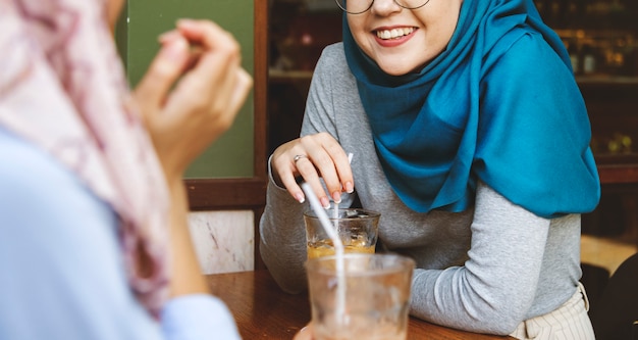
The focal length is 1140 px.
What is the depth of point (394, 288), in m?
0.96
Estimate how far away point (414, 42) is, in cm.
145.6
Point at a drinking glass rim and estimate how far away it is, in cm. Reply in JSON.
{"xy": [370, 272], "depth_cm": 95.7}
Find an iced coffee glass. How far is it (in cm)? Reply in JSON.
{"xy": [347, 229], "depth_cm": 126.1}
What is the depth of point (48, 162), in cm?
72.6
